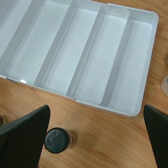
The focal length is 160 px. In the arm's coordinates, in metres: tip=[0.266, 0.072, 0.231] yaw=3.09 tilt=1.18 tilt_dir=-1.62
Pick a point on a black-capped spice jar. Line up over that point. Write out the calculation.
Black-capped spice jar: at (56, 140)
Where the gripper would land: (99, 127)
Error right in the image ≈ -0.069 m
Error up in the image ≈ -0.029 m
Image right, in the arm's axes = (cos(yaw), sin(yaw)) = (cos(3.09), sin(3.09)) = (-0.999, 0.052)
Image up, in the arm's axes = (-sin(yaw), cos(yaw)) = (-0.052, -0.999)
Move = error right × image right + error up × image up = -0.069 × (-0.999, 0.052) + (-0.029) × (-0.052, -0.999) = (0.070, 0.025) m
Goal = tip + move = (0.266, 0.072) + (0.070, 0.025) = (0.336, 0.097) m
Distance to move = √(0.070² + 0.025²) = 0.074 m
Lined up already (within 0.02 m)? 0.074 ≥ 0.02, so no
